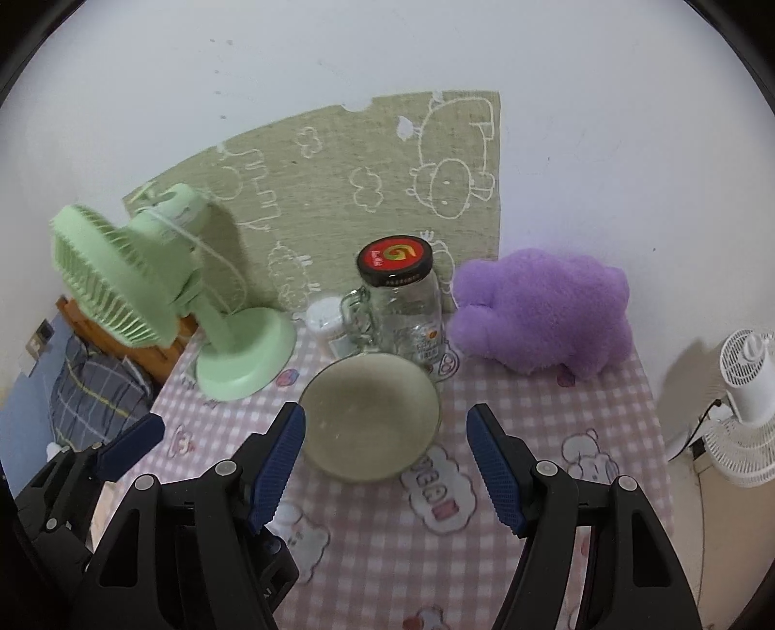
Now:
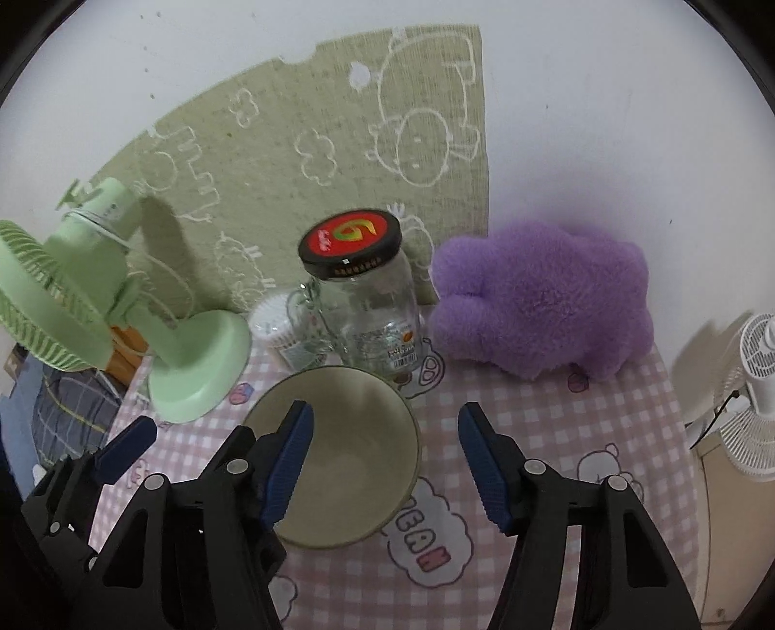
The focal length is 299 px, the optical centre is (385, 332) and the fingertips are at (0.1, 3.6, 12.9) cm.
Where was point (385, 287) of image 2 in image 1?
[419, 296]
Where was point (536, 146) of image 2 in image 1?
[539, 190]
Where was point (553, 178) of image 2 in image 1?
[551, 215]
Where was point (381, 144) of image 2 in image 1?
[419, 183]
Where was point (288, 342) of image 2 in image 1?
[336, 335]
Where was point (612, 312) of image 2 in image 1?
[593, 323]
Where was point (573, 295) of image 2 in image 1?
[560, 308]
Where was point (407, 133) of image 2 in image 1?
[439, 177]
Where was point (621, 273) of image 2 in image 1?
[601, 291]
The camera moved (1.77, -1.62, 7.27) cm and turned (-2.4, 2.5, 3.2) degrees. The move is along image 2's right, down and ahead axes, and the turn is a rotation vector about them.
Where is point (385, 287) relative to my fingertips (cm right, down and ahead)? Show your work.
Same point in image 1: (419, 296)
Lens distortion: small
Without the rotation = (419, 296) rotated by (2.4, -2.5, -3.2) degrees = (404, 282)
Parallax in x = 404 − 385 = 19 px
Pixels from centre = 404 − 385 = 19 px
Depth = (focal length × move right − pixels from centre × move ahead) / parallax = (299 × 1.77 − 19 × 7.27) / 19 = (529.23 − 138.13) / 19 = 391.1 / 19 = 20.6 cm
Right of the camera = (x − centre x) × depth / focal length = (385 − 385) × 20.6 / 299 = 0.0 cm
Down from the camera = (y − centre y) × depth / focal length = (287 − 332) × 20.6 / 299 = -3.1 cm
Offset = (right, down, depth) − fingertips = (0.0, -3.1, 20.6) − (0.1, 3.6, 12.9) = (-0.1, -6.7, 7.7) cm
Is that point where the fingertips would close? no
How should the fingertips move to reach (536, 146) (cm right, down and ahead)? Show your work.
Same point in image 1: (539, 190)
Lens distortion: too large to triangulate
Depth by eye ≈ 19.1 cm
Right of the camera ≈ 12.7 cm
Down from the camera ≈ -15.6 cm
Offset = (right, down, depth) − fingertips = (12.7, -15.6, 19.1) − (0.1, 3.6, 12.9) = (12.6, -19.2, 6.2) cm
Is that point where the fingertips would close? no
